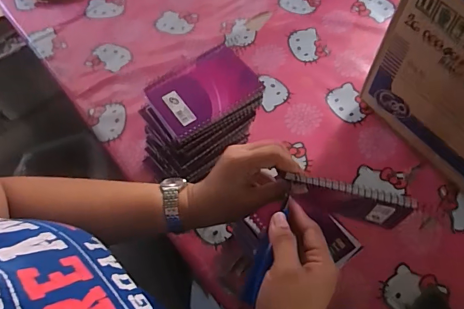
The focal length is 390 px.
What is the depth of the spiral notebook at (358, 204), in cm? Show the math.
Edge pixels: (284, 179), (417, 207)
Real size ≈ 14.8 cm
Size in pixels = √((417 - 284)² + (207 - 179)²) = 136 px
Distance = focal length · real size / size in pixels = 390 · 14.8 / 136 = 42.4 cm
